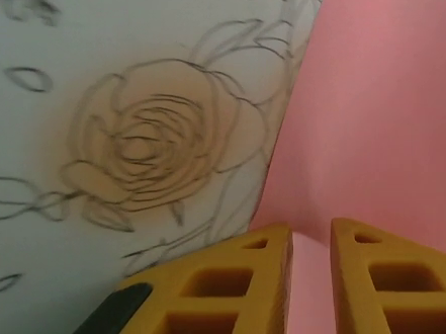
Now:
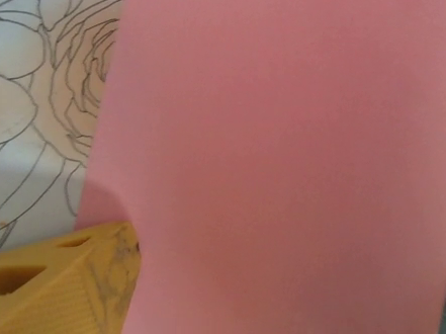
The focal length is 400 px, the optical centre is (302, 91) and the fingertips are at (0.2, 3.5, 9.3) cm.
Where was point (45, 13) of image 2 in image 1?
[292, 40]
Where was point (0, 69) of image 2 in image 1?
[250, 95]
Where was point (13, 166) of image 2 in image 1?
[239, 189]
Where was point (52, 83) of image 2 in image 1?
[282, 109]
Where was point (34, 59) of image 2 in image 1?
[275, 84]
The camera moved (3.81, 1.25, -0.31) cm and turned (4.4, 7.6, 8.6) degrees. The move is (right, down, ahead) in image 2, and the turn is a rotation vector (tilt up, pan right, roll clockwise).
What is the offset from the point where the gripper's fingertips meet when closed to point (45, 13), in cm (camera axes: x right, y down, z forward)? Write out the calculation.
Same point in image 1: (292, 40)
Lens distortion: small
With the camera's turn undone = (292, 40) rotated by (-4.4, -7.6, -8.6) degrees = (234, 77)
Disparity in x = 234 − 45 = 189 px
Pixels from centre = 234 − 302 = -68 px
Depth = (focal length × move right − pixels from centre × move ahead) / disparity = (400 × 3.81 − (-68) × (-0.31)) / 189 = (1524 − 21.08) / 189 = 1502.92 / 189 = 8.0 cm
Right of the camera = (x − centre x) × depth / focal length = (45 − 302) × 8.0 / 400 = -5.1 cm
Down from the camera = (y − centre y) × depth / focal length = (13 − 91) × 8.0 / 400 = -1.6 cm
Offset = (right, down, depth) − fingertips = (-5.1, -1.6, 8.0) − (0.2, 3.5, 9.3) = (-5.3, -5.1, -1.3) cm
Between the fingers? no
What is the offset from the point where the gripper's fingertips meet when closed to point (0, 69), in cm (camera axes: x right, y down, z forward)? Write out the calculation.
Same point in image 1: (250, 95)
Lens distortion: small
With the camera's turn undone = (250, 95) rotated by (-4.4, -7.6, -8.6) degrees = (198, 138)
Disparity in x = 198 − 0 = 198 px
Pixels from centre = 198 − 302 = -104 px
Depth = (focal length × move right − pixels from centre × move ahead) / disparity = (400 × 3.81 − (-104) × (-0.31)) / 198 = (1524 − 32.24) / 198 = 1491.76 / 198 = 7.5 cm
Right of the camera = (x − centre x) × depth / focal length = (0 − 302) × 7.5 / 400 = -5.7 cm
Down from the camera = (y − centre y) × depth / focal length = (69 − 91) × 7.5 / 400 = -0.4 cm
Offset = (right, down, depth) − fingertips = (-5.7, -0.4, 7.5) − (0.2, 3.5, 9.3) = (-5.9, -3.9, -1.8) cm
Between the fingers? no
